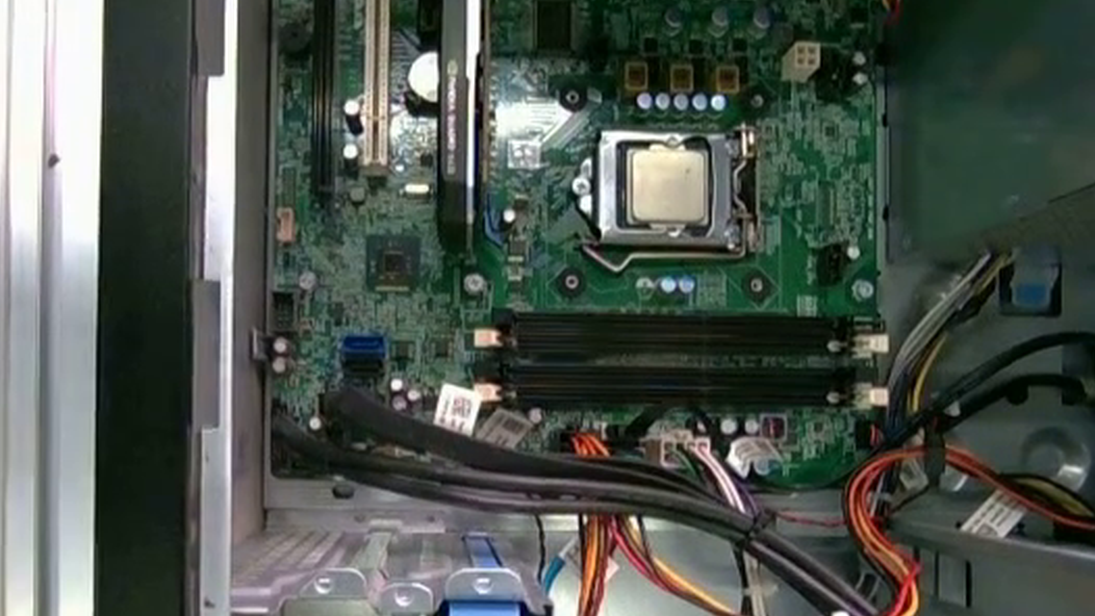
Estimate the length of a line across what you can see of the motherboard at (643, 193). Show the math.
True size ≈ 24.6 cm
Edge pixels: (273, 181), (876, 201)
Apparent size = √((876 − 273)² + (201 − 181)²) = 603 px
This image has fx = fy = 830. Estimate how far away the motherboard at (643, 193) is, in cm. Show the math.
Distance = focal length × true size / apparent size = 830 × 24.6 / 603 = 33.9 cm
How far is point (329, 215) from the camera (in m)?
0.328
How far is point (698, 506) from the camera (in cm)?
26.7
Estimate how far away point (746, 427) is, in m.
0.320
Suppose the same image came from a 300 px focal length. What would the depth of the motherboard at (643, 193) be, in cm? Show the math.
Distance = focal length × true size / apparent size = 300 × 24.6 / 603 = 12.2 cm
